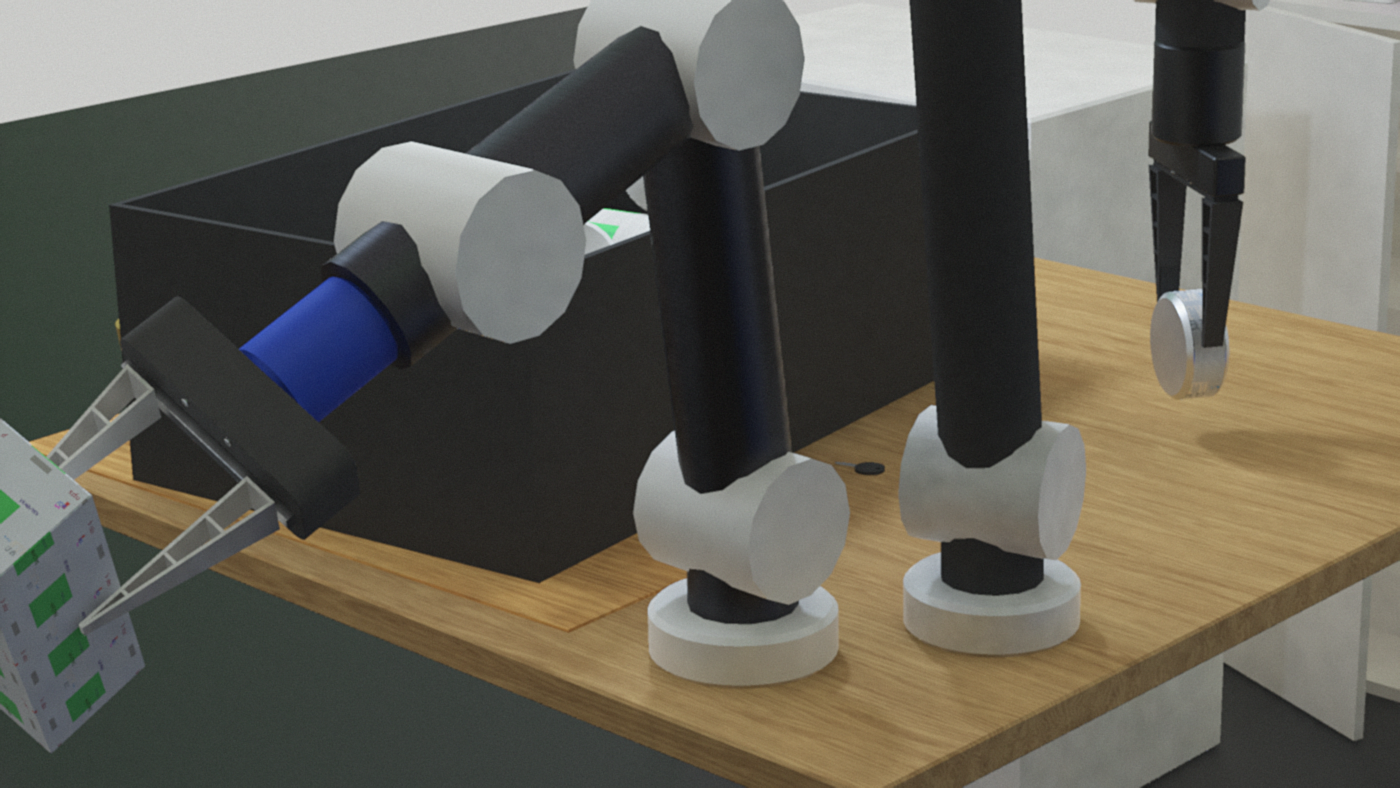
A straight line from the key @ <864, 468> to the point at <1158, 131> would be 1.1ft long.
Along the camera's viewing axis, the key @ <864, 468> is 7.2ft out.
Of the point at <861, 614> and the point at <1067, 131>, the camera is farther from the point at <1067, 131>.
Looking through the camera, the can @ <1185, 349> is about 7.2ft away.
